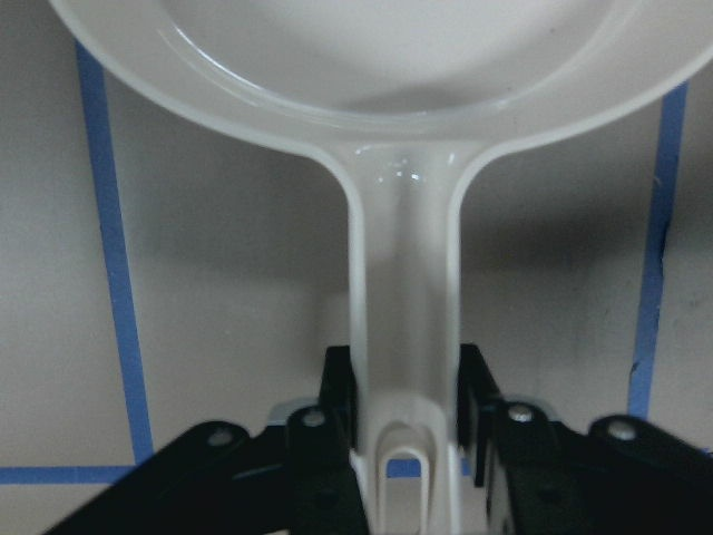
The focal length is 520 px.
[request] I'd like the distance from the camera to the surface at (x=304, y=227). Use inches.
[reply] 8.9
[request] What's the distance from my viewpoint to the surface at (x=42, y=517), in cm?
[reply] 24.9
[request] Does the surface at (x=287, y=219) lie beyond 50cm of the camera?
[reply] No.
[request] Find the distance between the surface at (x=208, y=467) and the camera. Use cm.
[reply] 9.5
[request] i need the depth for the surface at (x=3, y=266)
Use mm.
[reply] 226
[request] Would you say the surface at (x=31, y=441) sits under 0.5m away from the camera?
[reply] Yes.
